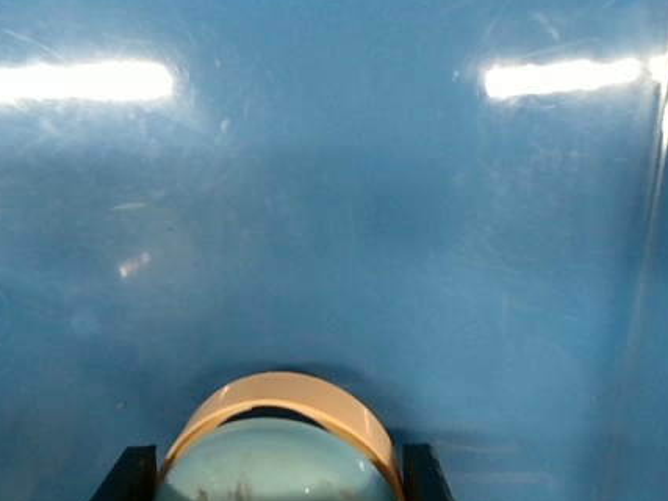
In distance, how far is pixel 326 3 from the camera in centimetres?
14.4

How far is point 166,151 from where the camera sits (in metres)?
0.153

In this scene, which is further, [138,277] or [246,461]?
[138,277]

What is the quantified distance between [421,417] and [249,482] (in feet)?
0.178

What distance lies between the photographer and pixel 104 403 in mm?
168

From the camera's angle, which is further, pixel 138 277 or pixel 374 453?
pixel 138 277

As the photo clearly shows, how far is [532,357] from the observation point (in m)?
0.155

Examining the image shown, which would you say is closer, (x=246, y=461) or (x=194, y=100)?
(x=246, y=461)

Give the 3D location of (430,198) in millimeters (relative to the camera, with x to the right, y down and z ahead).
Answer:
(24, -13, 150)

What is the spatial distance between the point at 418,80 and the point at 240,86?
4.4 cm

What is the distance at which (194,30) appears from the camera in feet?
0.483

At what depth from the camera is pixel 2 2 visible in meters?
0.150

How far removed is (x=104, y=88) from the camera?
0.152 m

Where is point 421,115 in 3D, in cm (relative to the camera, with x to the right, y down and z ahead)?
(2.1, -3.3, 14.6)

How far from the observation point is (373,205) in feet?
0.497

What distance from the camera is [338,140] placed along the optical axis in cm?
14.9

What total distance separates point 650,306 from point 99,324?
0.464 ft

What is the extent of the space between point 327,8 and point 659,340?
111 mm

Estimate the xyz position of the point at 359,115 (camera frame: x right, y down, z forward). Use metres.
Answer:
(0.006, -0.033, 0.148)

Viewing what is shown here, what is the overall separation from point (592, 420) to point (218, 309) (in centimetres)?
10.1

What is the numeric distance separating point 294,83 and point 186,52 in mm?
28
